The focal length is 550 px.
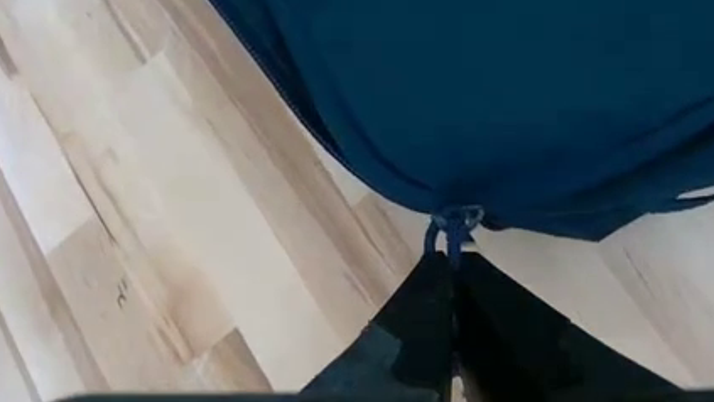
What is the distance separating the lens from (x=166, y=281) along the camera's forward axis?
1.071ft

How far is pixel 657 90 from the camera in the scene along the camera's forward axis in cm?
21.8

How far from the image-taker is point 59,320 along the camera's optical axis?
0.35 metres

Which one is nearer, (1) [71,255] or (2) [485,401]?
(2) [485,401]

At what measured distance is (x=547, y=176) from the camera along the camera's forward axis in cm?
22.3

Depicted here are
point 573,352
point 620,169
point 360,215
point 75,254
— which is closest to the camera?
point 573,352

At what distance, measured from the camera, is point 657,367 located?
244 mm

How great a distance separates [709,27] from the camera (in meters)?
0.21

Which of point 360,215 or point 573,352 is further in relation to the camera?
point 360,215

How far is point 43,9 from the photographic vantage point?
36.9cm

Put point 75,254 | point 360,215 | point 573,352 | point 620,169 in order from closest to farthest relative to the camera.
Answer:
point 573,352 → point 620,169 → point 360,215 → point 75,254

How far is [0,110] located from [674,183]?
398mm

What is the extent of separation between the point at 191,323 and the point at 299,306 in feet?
0.22

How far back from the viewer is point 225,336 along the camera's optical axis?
0.31m

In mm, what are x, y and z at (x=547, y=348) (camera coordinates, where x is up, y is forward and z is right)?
(-18, 65, 23)

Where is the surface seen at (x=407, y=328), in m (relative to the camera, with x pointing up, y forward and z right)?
(-0.017, 0.072, 0.007)

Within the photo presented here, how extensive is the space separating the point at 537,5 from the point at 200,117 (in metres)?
0.20

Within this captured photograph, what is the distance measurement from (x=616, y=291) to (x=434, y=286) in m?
0.20

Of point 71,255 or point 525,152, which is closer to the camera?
point 525,152

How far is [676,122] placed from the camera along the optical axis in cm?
21.5

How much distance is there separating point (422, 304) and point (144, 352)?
289mm

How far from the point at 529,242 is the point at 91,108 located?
0.896ft

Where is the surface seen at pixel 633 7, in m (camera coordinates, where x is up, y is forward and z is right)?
(0.082, 0.219, 0.117)
